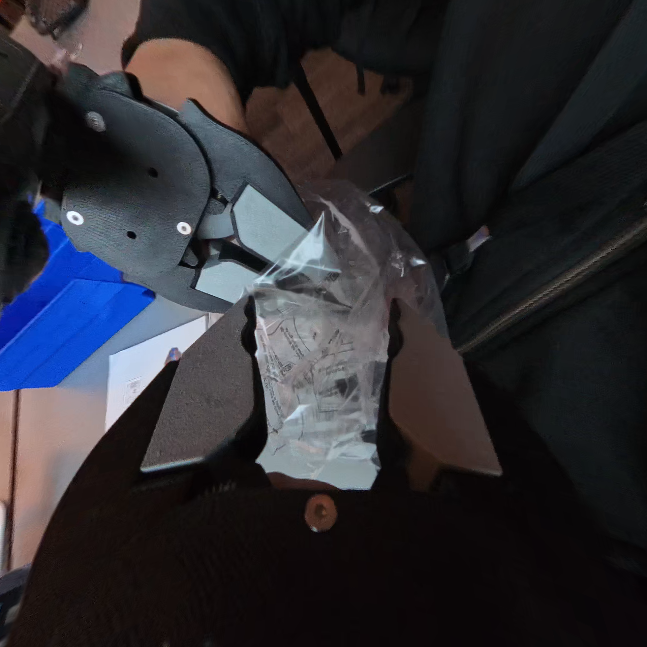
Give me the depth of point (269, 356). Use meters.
around 0.148 meters

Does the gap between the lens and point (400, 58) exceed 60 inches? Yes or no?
no

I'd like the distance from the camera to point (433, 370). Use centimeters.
around 8.7 centimeters

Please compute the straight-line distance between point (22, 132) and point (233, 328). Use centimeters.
around 7.4 centimeters

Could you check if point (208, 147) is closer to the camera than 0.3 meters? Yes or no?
yes

